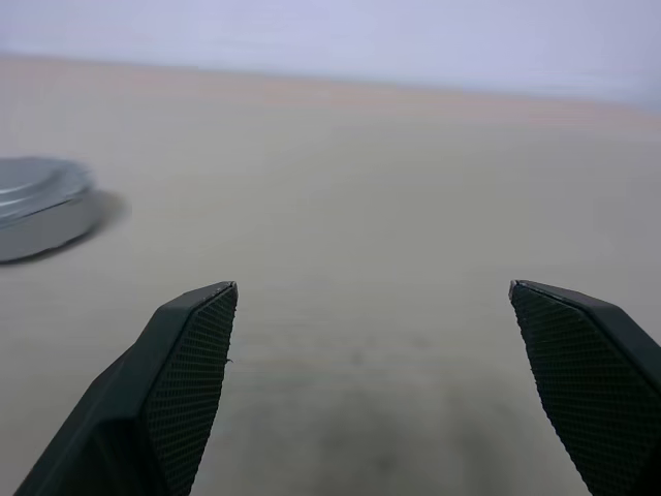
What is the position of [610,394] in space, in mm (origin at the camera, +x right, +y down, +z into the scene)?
(48, 25, 68)

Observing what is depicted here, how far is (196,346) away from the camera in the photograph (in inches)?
3.00

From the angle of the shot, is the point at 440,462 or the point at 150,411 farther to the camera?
the point at 440,462

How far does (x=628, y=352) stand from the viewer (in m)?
0.07

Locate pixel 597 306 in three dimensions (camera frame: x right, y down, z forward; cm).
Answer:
(5.2, 1.1, 7.6)

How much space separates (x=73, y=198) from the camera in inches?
8.09

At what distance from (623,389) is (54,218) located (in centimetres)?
22.5

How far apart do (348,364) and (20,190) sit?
0.18 m

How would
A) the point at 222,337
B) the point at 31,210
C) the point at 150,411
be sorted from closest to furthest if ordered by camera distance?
1. the point at 150,411
2. the point at 222,337
3. the point at 31,210

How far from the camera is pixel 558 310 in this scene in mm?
82

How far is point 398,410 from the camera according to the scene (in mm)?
125

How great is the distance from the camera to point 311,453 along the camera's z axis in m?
0.11

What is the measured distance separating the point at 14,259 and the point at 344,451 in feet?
0.56

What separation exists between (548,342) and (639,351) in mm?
21

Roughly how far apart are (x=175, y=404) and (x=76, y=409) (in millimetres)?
14

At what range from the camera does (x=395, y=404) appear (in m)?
0.13

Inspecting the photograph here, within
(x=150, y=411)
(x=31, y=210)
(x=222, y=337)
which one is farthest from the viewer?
(x=31, y=210)

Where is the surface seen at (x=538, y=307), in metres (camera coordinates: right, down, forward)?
(0.047, 0.013, 0.090)

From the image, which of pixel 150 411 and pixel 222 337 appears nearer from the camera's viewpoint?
pixel 150 411

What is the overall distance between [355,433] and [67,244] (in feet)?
0.54

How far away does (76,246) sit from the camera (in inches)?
7.68

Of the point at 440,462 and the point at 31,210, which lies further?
the point at 31,210

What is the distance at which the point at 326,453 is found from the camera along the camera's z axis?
0.359ft
